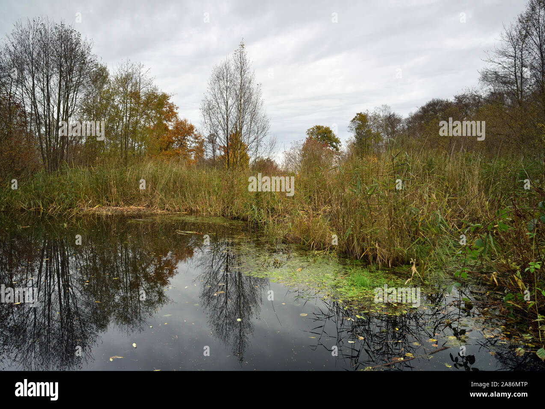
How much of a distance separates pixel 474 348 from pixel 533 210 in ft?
4.31

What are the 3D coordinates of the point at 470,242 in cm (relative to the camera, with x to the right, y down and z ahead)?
(183, 35, 272)

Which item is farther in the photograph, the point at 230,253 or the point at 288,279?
the point at 230,253

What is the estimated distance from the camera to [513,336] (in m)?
2.03

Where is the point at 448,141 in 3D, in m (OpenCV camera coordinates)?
(7.83, -2.79, 13.02)

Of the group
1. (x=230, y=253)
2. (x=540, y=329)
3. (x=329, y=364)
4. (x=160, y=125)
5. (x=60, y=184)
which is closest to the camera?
(x=329, y=364)

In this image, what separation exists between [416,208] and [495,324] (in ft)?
4.91

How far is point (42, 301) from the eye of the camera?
2.58 meters

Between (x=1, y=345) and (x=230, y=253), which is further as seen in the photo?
(x=230, y=253)

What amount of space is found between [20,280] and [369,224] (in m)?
4.00

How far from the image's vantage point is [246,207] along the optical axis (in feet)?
24.7

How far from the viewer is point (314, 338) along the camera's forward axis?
204 centimetres

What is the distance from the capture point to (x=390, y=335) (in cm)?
204

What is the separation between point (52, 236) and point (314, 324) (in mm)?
5302

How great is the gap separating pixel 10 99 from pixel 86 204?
384cm

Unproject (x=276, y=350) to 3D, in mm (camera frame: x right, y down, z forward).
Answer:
(29, 945, 1890)

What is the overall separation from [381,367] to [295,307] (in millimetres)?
1013

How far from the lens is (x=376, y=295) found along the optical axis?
2742mm

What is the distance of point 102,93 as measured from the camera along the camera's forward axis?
48.5 feet

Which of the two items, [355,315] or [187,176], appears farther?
[187,176]

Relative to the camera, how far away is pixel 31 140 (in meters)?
10.0

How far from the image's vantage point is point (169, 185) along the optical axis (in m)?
9.70

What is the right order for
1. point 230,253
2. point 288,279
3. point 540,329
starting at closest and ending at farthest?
point 540,329
point 288,279
point 230,253
